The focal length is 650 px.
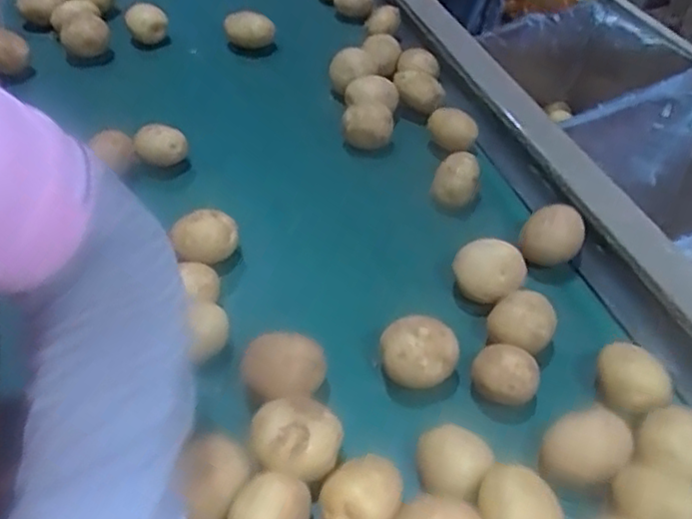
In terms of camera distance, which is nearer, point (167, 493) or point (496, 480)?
point (167, 493)

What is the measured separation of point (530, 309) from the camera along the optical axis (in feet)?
1.563

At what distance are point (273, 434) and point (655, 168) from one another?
0.838 metres

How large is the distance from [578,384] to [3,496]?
1.294ft

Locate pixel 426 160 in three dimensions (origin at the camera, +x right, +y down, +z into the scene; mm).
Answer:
(85, -104, 675)

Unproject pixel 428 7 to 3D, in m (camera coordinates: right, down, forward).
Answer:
(0.105, -0.318, 0.815)

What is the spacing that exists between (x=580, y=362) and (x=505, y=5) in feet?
6.193

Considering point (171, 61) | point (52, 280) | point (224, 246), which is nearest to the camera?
point (52, 280)

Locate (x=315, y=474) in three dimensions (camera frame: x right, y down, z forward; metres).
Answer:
(-0.019, 0.133, 0.405)

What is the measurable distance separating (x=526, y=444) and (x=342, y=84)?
1.454 feet

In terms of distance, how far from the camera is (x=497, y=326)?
1.574ft

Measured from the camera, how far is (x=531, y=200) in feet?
2.023

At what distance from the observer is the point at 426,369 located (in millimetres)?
449

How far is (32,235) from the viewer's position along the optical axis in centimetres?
29.8

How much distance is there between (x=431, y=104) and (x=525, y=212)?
17.1 centimetres

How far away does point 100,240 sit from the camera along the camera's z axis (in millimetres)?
325

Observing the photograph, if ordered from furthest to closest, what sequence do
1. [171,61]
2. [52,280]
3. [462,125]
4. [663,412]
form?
[171,61], [462,125], [663,412], [52,280]

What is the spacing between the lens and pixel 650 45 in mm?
1114

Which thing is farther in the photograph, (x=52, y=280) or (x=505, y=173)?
(x=505, y=173)

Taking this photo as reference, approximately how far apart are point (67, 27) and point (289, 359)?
0.551m

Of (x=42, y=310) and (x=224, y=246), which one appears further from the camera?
(x=224, y=246)

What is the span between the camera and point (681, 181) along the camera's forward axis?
0.990 m

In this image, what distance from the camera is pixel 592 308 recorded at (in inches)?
21.37
